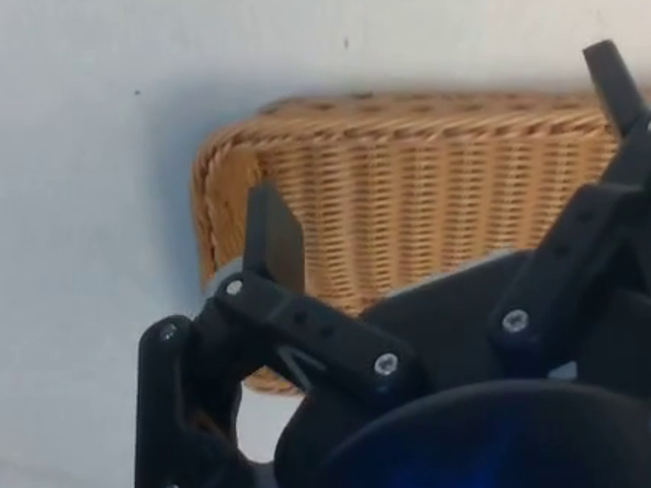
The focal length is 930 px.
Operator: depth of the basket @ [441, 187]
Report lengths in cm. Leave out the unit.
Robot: 51.4
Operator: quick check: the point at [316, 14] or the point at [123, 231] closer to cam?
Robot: point at [316, 14]
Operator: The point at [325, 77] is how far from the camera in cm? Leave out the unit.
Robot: 48.9
